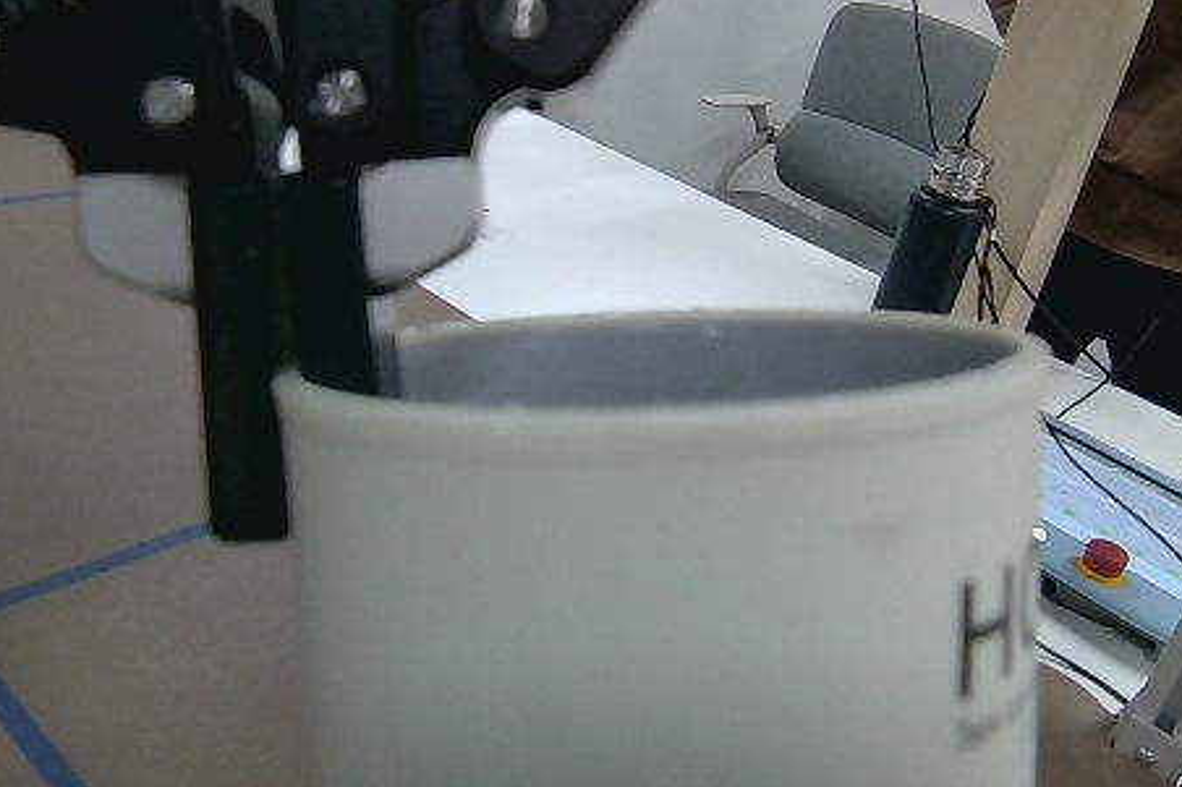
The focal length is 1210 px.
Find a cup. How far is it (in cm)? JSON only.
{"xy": [670, 592], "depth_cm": 11.6}
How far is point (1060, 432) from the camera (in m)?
1.057
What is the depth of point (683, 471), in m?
0.115
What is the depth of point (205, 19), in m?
0.144
